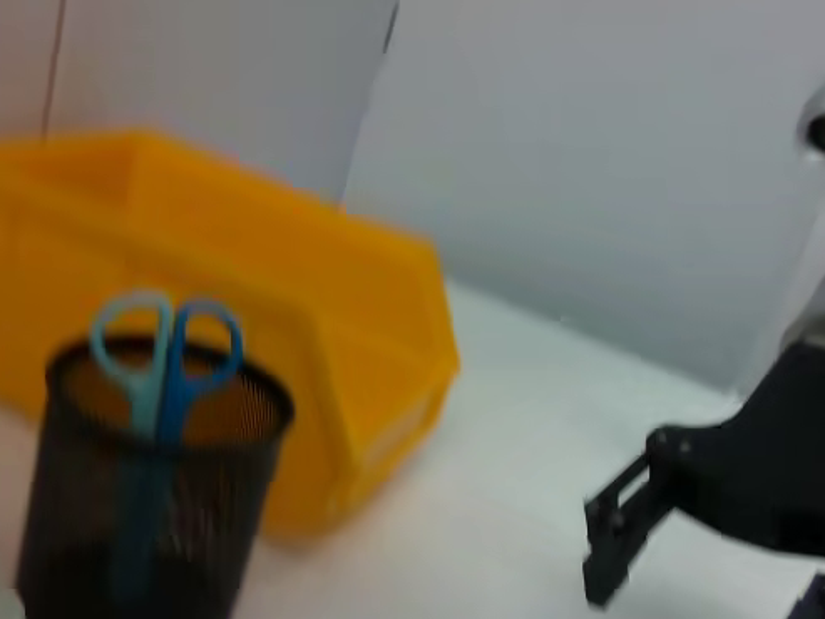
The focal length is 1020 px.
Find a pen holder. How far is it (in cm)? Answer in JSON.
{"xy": [183, 502], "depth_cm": 32.5}
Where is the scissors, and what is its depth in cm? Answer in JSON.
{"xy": [161, 393], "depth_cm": 36.3}
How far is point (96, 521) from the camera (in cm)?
33.0
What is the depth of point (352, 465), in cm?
43.2
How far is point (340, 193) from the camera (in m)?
0.924
